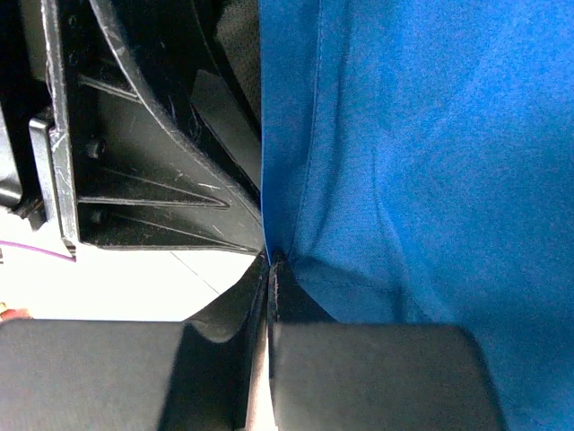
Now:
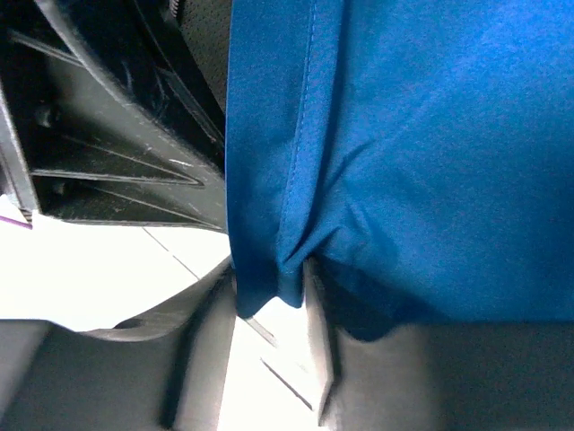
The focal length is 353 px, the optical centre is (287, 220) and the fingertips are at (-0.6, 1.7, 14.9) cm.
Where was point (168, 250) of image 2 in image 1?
[196, 274]
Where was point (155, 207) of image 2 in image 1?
[181, 232]
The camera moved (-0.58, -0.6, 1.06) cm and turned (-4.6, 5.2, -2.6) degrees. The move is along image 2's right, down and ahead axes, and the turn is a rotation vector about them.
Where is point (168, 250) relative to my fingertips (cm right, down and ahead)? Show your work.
Same point in image 1: (196, 274)
Lens distortion: small
With the camera's turn undone = (196, 274) rotated by (4.6, -5.2, 2.6) degrees = (160, 241)
Disparity in y = 241 − 250 = -9 px, too small to triangulate
Depth ≈ 23.2 cm
Right of the camera = (x − centre x) × depth / focal length = (168 − 287) × 23.2 / 353 = -7.8 cm
Down from the camera = (y − centre y) × depth / focal length = (250 − 220) × 23.2 / 353 = 2.0 cm
From the fingertips = (right, down, depth) − fingertips = (-7.8, 2.0, 23.2) − (-0.6, 1.7, 14.9) = (-7.2, 0.3, 8.3) cm
If I closed now, would that point be between the fingertips? no
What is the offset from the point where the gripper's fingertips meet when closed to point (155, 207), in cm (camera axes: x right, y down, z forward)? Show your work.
Same point in image 1: (181, 232)
Lens distortion: too large to triangulate
Depth ≈ 13.1 cm
Right of the camera = (x − centre x) × depth / focal length = (155 − 287) × 13.1 / 353 = -4.9 cm
Down from the camera = (y − centre y) × depth / focal length = (207 − 220) × 13.1 / 353 = -0.5 cm
From the fingertips = (right, down, depth) − fingertips = (-4.9, -0.5, 13.1) − (-0.6, 1.7, 14.9) = (-4.3, -2.2, -1.8) cm
If I closed now, would that point be between the fingertips? no
